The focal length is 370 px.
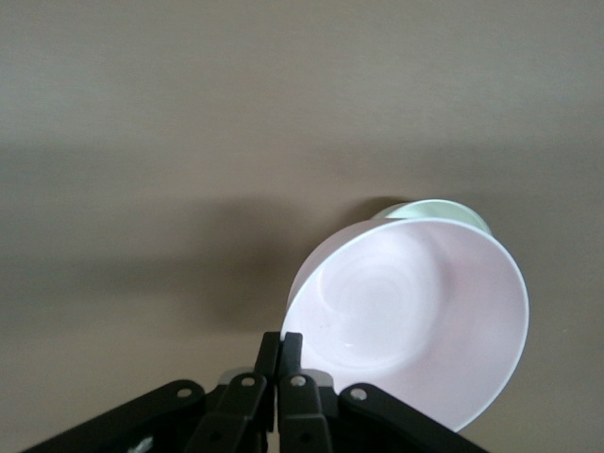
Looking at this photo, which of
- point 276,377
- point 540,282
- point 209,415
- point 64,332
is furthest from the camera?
point 540,282

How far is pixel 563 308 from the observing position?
36.6cm

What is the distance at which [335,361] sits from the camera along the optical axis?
0.714 ft

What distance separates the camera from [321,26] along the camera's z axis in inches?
10.59

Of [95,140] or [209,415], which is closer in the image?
[209,415]

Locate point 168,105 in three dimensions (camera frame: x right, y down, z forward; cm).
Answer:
(-10.0, -9.2, 26.7)

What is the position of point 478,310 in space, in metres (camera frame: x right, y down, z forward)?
(0.094, 0.044, 0.199)

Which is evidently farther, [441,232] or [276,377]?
[441,232]

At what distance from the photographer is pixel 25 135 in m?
0.258

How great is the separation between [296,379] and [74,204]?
24.2 cm

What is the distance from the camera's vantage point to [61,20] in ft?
0.802

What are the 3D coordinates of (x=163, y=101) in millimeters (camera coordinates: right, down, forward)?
(-103, -94, 266)

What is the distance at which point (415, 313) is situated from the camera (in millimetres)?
219

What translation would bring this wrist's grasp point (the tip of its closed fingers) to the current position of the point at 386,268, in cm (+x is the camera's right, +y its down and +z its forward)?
(5.8, -4.0, 4.9)

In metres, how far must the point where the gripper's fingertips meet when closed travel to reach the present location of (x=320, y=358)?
0.055

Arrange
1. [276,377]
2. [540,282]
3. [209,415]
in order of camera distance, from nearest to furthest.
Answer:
[209,415], [276,377], [540,282]

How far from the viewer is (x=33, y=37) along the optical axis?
24.5cm

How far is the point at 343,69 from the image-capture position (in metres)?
0.279

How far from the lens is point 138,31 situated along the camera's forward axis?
252 mm

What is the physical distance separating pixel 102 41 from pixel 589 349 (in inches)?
20.81

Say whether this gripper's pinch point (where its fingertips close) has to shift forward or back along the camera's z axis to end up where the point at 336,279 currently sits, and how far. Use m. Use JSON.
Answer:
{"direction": "forward", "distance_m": 0.049}

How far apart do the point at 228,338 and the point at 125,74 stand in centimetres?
22.4

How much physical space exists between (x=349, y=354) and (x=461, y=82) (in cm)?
23.1

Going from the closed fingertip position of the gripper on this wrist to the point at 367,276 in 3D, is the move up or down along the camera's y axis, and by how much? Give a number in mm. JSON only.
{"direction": "up", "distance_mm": 36}

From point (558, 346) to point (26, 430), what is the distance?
0.511 m

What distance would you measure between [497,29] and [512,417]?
383 mm

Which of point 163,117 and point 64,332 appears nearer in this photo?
point 163,117
